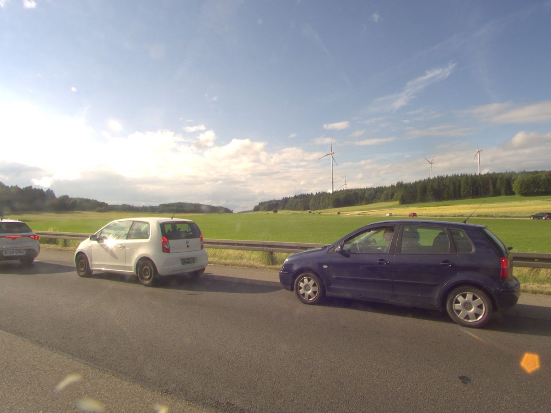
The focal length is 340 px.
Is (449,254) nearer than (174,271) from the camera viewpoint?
Yes

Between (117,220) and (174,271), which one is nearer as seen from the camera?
(174,271)

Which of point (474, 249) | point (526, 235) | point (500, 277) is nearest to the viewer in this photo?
point (500, 277)

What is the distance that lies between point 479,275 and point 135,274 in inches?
264

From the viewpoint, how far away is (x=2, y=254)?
985 cm

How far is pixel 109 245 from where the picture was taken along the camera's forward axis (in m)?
8.10

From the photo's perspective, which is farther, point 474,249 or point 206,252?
point 206,252

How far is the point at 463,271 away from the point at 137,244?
6.42m

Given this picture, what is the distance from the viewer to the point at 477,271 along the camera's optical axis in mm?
4483

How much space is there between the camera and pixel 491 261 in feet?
14.6

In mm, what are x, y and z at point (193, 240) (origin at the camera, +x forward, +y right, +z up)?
(8096, -1960, -781)

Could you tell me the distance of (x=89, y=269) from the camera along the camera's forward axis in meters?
8.53

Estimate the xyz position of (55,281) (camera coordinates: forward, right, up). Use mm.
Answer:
(7969, -5125, -1678)

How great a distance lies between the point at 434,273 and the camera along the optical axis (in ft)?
15.6

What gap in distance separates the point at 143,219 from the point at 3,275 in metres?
4.07

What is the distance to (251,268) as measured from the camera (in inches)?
392

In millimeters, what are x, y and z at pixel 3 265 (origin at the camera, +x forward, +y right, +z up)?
(10420, -8250, -1737)

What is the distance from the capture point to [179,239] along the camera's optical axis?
25.4 ft

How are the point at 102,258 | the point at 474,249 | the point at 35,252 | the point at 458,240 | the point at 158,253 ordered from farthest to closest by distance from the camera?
the point at 35,252
the point at 102,258
the point at 158,253
the point at 458,240
the point at 474,249

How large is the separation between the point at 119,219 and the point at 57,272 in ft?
8.77

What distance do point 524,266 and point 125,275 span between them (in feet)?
30.4

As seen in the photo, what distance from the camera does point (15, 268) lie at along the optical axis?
9.95 metres

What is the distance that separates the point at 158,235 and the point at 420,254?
5.33 meters
